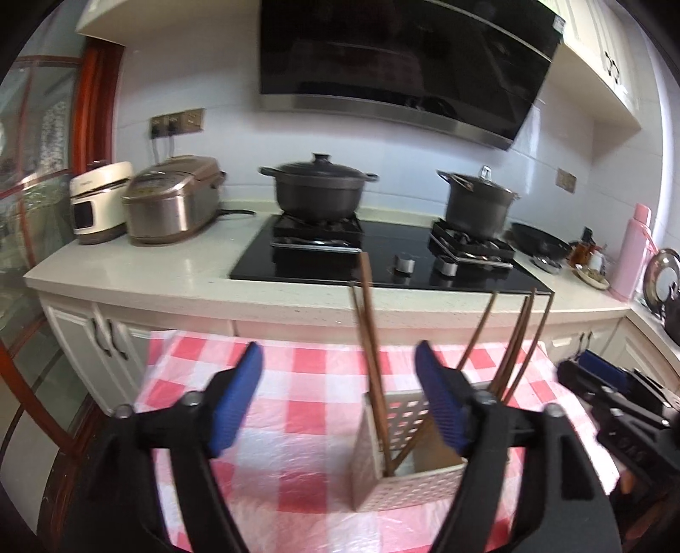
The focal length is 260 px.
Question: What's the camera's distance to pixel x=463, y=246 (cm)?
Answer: Roughly 63.6 cm

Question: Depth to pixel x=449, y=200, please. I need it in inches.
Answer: Roughly 27.3 in

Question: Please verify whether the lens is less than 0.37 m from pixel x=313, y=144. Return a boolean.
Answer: False

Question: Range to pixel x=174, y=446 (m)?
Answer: Roughly 0.050 m

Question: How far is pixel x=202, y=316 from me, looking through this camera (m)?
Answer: Roughly 0.437 m

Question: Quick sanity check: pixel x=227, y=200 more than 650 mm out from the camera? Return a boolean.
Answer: True

